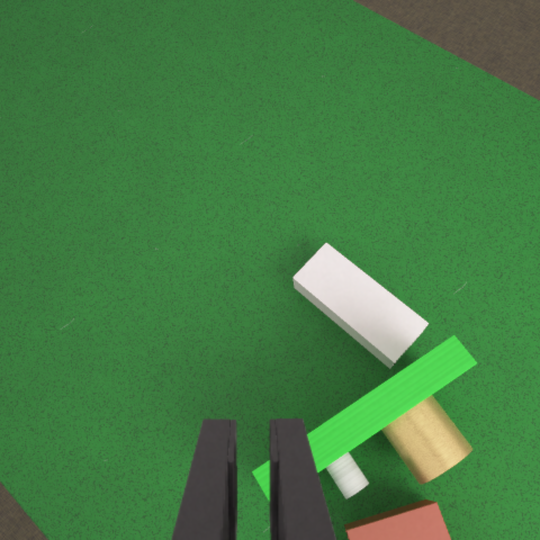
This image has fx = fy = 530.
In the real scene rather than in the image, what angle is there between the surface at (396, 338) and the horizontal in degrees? 0°
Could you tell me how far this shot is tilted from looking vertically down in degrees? 21°
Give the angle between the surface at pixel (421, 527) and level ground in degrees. 0°
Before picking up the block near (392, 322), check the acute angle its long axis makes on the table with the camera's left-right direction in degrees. 43°
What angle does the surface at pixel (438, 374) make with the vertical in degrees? 90°
